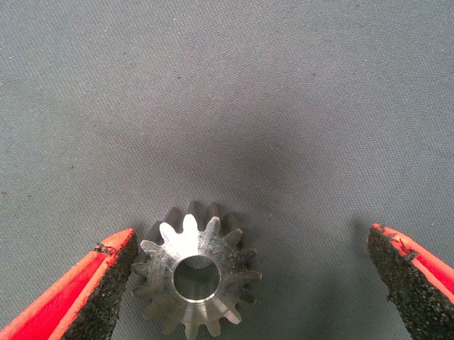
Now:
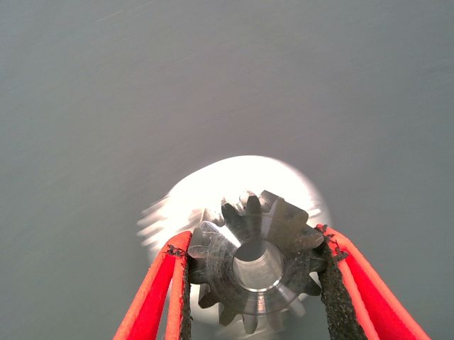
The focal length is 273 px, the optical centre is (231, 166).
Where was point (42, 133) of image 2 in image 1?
out of view
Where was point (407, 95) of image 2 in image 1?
[437, 212]
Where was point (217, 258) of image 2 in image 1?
moved
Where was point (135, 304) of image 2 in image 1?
on the gripper
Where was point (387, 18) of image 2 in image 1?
[382, 71]
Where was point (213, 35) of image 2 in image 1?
[19, 166]
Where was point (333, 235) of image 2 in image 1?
on the gripper
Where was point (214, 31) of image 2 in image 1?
[20, 157]
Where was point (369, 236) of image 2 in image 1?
out of view
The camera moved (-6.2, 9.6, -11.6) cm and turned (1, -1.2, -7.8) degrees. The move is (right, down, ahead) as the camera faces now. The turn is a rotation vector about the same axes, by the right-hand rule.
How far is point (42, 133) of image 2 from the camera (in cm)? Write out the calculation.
Same point in image 1: out of view, so can't triangulate
Estimated depth ≈ 19.9 cm
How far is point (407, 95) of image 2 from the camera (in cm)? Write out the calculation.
Same point in image 1: (437, 212)
Lens distortion: small
Without the rotation = (437, 212) rotated by (-1, 1.2, 7.8) degrees = (438, 246)
Disparity in y = 246 − 95 = 151 px
Pixels from centre = 246 − 166 = 80 px
Depth = (focal length × move down − pixels from centre × move ahead) / disparity = (273 × 9.6 − 80 × (-11.6)) / 151 = (2620.8 − (-928)) / 151 = 3548.8 / 151 = 23.5 cm
